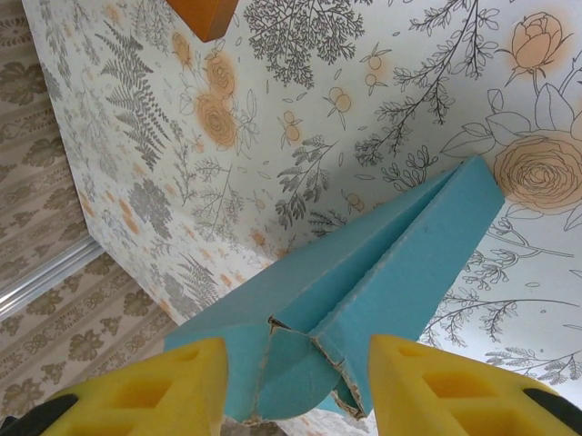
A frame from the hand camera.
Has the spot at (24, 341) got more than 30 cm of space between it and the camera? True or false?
true
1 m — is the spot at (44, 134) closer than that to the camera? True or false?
true
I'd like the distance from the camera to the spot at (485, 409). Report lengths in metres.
0.058
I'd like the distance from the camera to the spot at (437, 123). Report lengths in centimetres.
17.4
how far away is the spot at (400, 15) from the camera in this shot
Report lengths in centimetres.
15.6
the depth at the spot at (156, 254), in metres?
0.584
